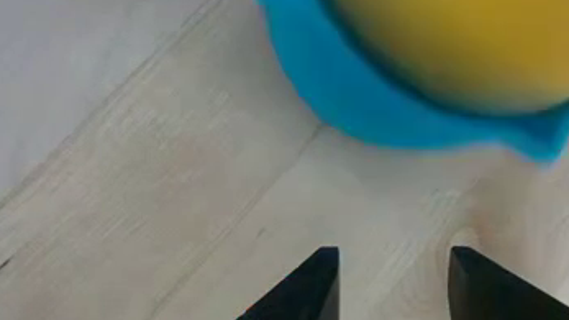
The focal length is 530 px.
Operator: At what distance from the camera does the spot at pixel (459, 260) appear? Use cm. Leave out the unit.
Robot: 9.6
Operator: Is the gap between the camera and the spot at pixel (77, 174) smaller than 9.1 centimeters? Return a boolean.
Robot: False
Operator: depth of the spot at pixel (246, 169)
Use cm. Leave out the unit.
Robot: 14.8
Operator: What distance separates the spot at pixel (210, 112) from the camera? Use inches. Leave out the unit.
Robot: 5.8
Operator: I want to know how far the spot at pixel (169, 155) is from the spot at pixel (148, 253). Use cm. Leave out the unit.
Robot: 2.6
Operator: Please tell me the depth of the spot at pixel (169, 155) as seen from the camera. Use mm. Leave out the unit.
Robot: 144
